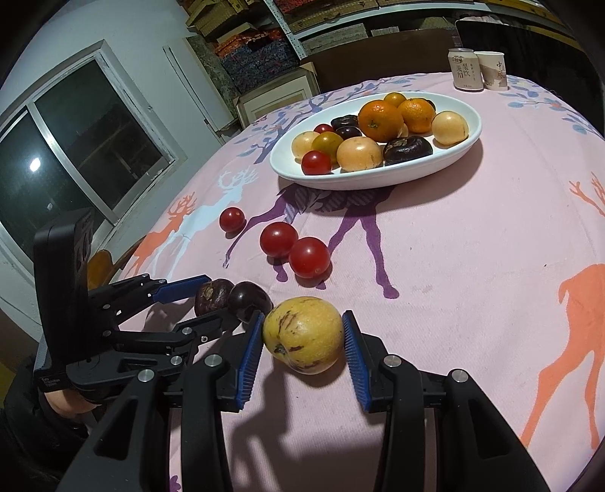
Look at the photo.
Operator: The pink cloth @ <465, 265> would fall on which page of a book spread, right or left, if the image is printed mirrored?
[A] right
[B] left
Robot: B
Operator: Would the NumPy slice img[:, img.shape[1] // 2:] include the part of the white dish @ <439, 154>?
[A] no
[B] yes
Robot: B
